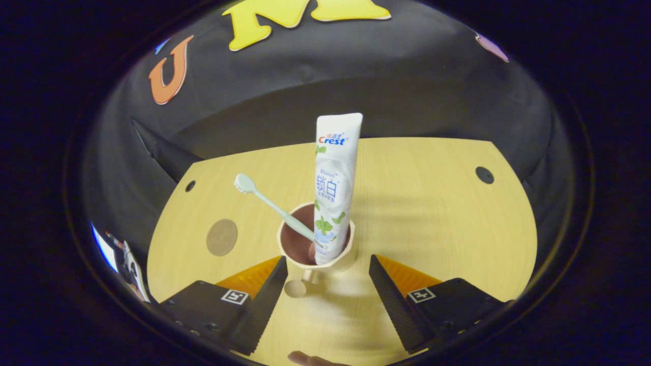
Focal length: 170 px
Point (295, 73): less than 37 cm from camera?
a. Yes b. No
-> a
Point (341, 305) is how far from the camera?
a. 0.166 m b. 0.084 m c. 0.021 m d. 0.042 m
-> a
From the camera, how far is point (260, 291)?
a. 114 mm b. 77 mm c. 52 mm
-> b
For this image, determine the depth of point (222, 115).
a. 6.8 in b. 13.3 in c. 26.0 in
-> b
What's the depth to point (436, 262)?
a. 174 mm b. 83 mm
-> a
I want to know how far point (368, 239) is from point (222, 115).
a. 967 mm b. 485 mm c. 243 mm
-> b
